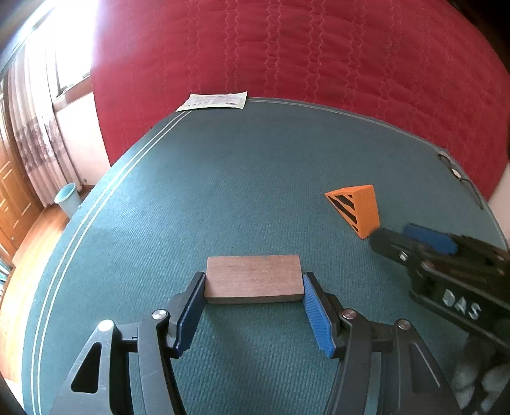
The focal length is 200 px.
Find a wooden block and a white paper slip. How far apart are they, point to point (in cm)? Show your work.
Wooden block: pixel (271, 278), depth ≈ 11.3 cm
White paper slip: pixel (197, 101), depth ≈ 36.2 cm
Offset in the image plane ≈ 33.5 cm
Depth offset = 36.2 − 11.3 = 24.9 cm
Total distance = √(offset in the image plane² + depth offset²) = √(33.5² + 24.9²) = 41.7 cm
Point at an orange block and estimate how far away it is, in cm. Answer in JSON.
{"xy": [356, 203], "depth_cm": 14.6}
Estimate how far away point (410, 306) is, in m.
0.109
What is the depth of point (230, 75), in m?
0.380
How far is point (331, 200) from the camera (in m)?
0.175
